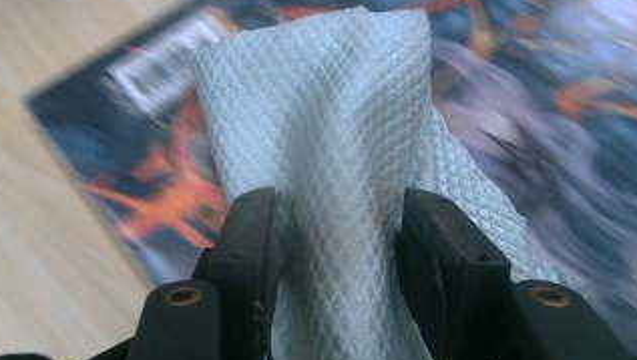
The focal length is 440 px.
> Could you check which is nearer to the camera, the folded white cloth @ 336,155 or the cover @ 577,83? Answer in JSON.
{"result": "folded white cloth"}
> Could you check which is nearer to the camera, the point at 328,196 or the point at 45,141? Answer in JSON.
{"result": "point at 328,196"}
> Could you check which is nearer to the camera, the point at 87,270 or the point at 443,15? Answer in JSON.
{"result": "point at 87,270"}
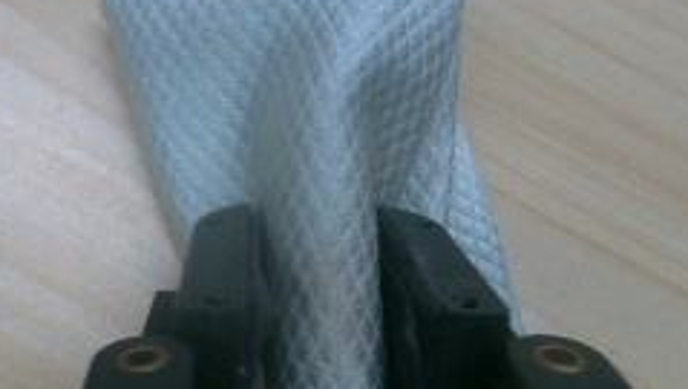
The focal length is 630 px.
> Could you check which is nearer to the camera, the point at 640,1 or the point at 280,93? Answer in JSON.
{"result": "point at 280,93"}
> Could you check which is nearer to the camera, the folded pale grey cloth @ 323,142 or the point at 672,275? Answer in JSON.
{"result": "folded pale grey cloth @ 323,142"}
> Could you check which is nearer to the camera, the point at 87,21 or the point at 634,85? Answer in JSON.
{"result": "point at 87,21"}
